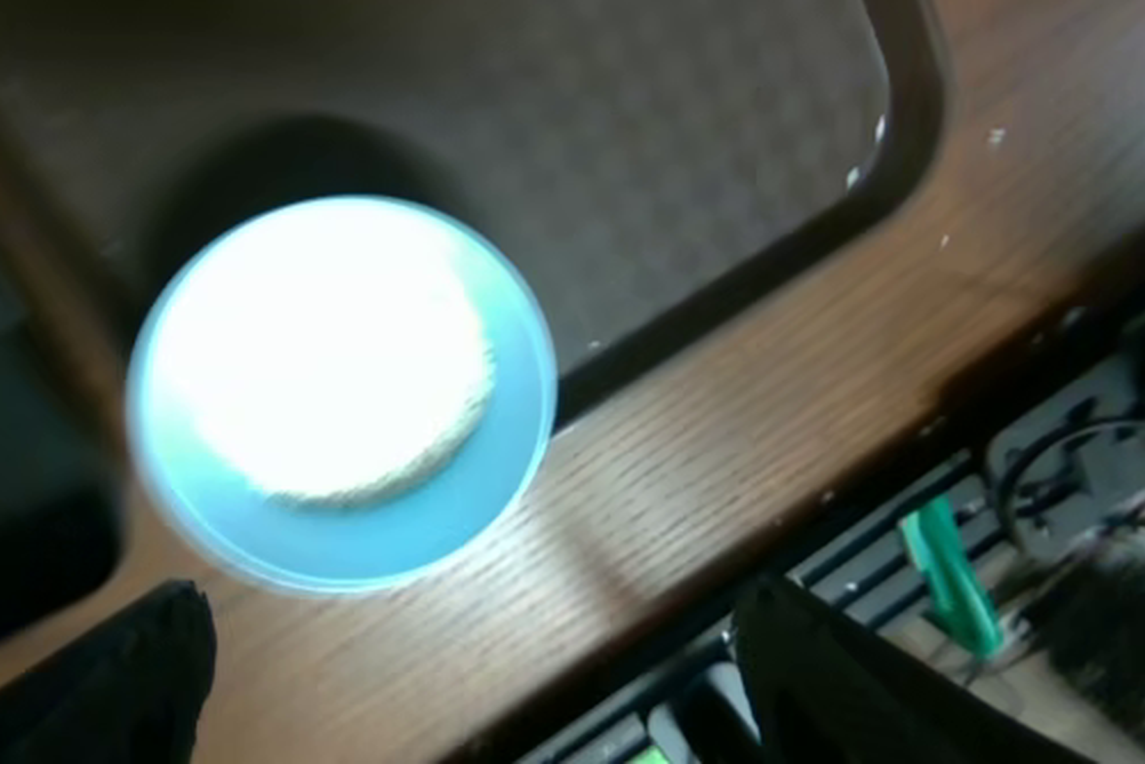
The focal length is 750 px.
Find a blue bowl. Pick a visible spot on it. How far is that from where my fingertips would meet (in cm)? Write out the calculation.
Where the fingertips would meet: pixel (462, 616), depth ≈ 9.5 cm
Blue bowl: pixel (298, 547), depth ≈ 24.0 cm
Ahead = object depth - fingertip depth = 24.0 - 9.5 = 14.5 cm
Right of the fingertips ≈ -5.5 cm
Down from the fingertips ≈ 2.9 cm
Distance = √(ahead² + right² + down²) = √(14.5² + (-5.5)² + 2.9²) = 15.8 cm
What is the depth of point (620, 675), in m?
0.307
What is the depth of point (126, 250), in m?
0.234
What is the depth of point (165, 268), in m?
0.238
